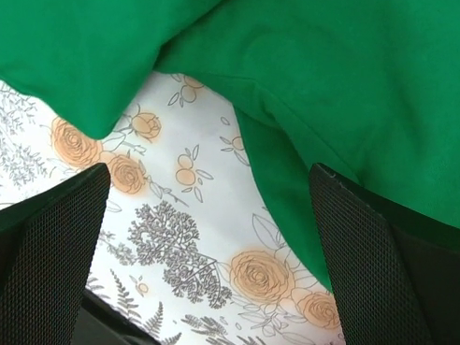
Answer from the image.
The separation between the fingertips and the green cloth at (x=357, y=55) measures 0.085m.
